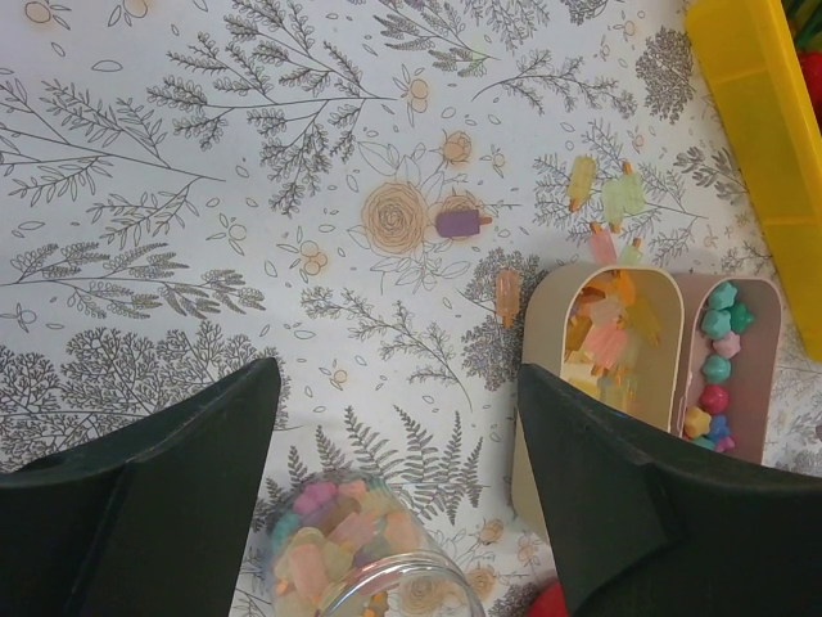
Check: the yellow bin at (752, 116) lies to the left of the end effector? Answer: No.
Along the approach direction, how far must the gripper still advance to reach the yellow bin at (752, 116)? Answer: About 25.0cm.
